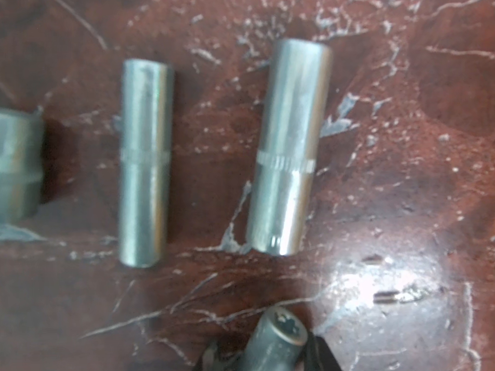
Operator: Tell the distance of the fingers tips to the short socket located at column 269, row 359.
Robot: 1.0 cm
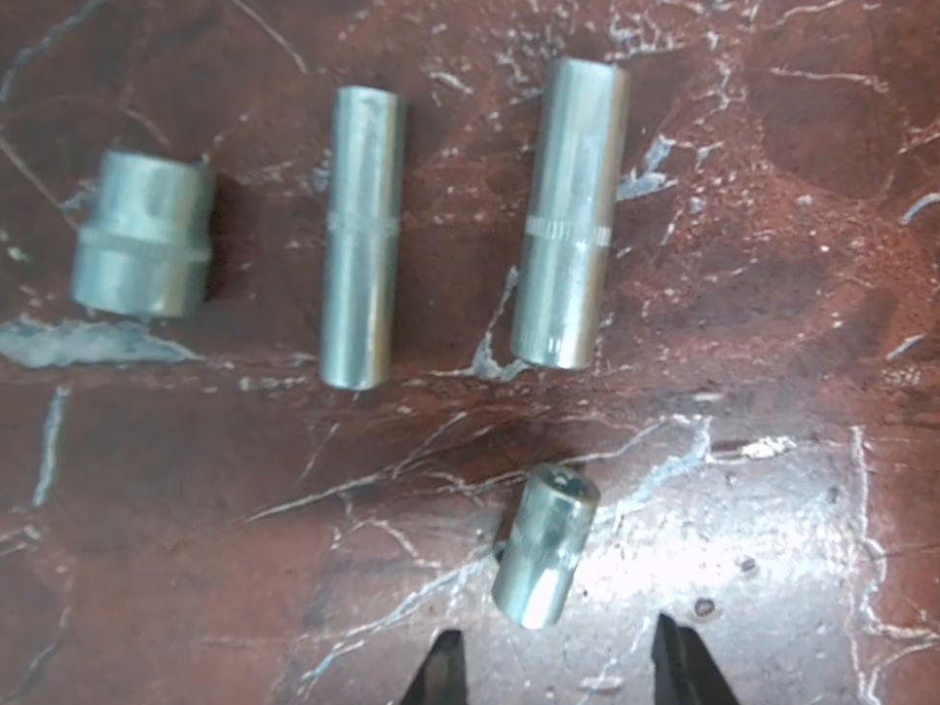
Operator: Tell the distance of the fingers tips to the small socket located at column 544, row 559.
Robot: 2.2 cm
